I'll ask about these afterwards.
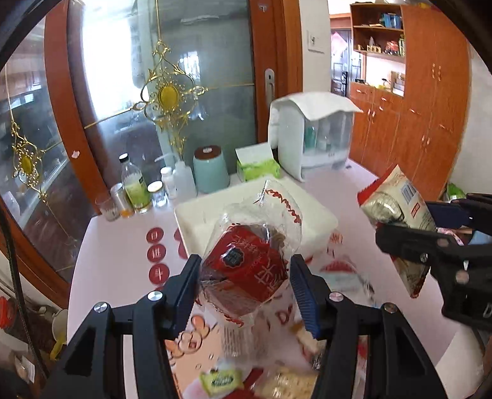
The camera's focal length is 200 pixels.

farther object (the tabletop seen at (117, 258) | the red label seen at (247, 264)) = tabletop
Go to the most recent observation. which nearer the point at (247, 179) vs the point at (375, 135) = point at (247, 179)
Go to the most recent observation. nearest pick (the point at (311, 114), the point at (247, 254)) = point at (247, 254)
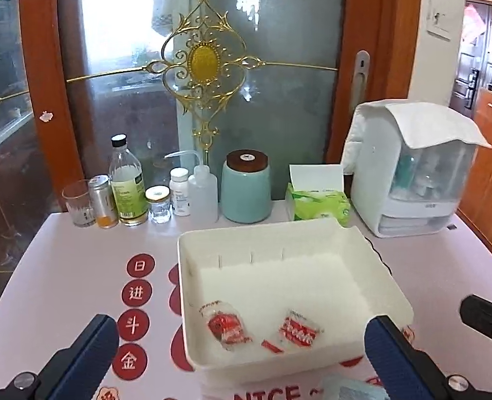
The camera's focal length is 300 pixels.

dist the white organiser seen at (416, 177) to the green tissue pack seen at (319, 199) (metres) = 0.22
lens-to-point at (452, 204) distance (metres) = 0.57
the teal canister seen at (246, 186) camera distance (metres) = 0.59
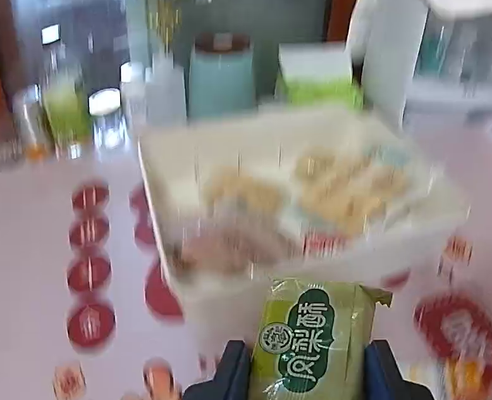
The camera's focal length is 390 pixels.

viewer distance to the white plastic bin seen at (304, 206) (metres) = 0.45
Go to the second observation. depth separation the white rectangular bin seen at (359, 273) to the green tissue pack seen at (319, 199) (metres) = 0.13
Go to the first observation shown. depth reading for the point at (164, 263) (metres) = 0.42
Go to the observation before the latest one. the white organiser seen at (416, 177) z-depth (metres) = 0.56
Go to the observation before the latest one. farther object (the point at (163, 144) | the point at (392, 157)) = point at (163, 144)
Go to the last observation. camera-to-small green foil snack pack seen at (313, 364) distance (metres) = 0.11
